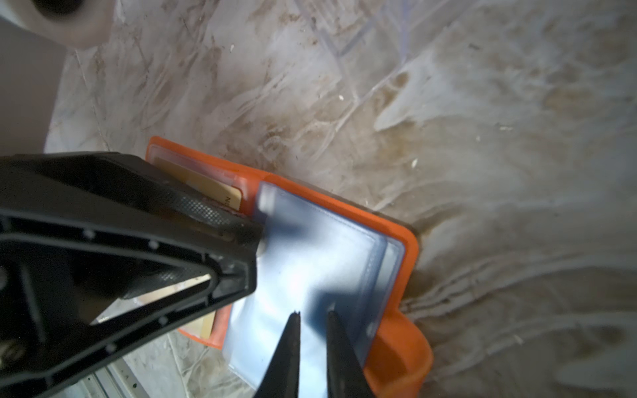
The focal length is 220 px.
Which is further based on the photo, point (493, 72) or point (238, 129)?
point (238, 129)

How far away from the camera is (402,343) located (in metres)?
0.08

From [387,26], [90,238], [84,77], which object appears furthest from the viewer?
[84,77]

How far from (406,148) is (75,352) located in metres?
0.12

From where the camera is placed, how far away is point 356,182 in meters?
0.10

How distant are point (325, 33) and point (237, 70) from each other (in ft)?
0.18

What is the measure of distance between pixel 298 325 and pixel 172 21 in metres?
0.19

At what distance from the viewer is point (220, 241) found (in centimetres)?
7.6

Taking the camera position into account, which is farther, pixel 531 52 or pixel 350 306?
pixel 350 306

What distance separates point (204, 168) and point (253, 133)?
0.101 ft

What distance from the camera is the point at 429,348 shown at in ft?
0.27

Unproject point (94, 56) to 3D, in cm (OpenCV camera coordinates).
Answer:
(-21.3, -12.8, 21.5)

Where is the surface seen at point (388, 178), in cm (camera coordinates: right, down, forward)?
(2.9, -0.7, 8.8)

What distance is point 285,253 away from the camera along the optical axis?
10.5cm

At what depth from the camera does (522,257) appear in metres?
0.07

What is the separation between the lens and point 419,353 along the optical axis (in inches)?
3.26

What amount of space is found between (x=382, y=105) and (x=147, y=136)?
0.18 m

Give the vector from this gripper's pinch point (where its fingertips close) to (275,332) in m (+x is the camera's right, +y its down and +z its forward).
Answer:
(-0.018, 0.012, 0.015)

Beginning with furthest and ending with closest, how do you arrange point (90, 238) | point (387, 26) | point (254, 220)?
point (254, 220)
point (387, 26)
point (90, 238)

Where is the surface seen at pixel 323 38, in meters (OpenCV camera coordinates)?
(0.004, -0.066, 0.099)

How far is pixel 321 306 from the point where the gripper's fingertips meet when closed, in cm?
0.8

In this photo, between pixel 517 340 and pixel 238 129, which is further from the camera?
pixel 238 129

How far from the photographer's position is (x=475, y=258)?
0.08m

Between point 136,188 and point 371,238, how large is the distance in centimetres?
10.3

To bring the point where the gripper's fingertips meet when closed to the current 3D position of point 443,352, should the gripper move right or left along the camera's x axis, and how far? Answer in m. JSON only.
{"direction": "right", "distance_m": 0.048}

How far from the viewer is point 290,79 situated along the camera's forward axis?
108 millimetres

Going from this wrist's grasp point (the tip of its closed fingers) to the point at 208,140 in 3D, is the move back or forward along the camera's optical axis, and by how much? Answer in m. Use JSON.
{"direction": "forward", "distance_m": 0.045}
